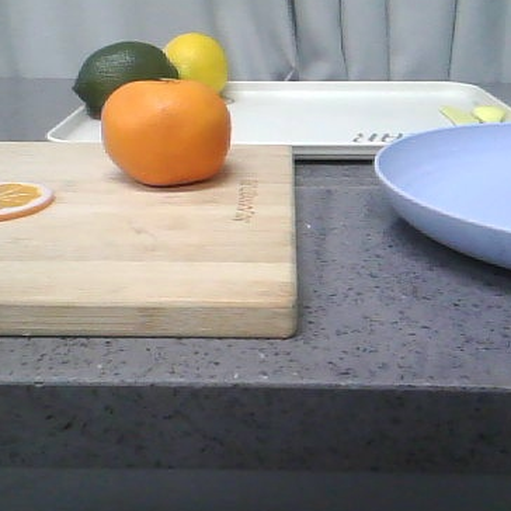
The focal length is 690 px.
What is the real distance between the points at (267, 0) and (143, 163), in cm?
49.5
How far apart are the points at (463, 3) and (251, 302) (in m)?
0.66
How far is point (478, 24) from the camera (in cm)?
80.3
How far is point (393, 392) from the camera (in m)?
0.24
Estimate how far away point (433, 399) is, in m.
0.24
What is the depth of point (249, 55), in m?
0.85
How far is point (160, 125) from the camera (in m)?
0.37
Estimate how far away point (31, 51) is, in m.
0.84
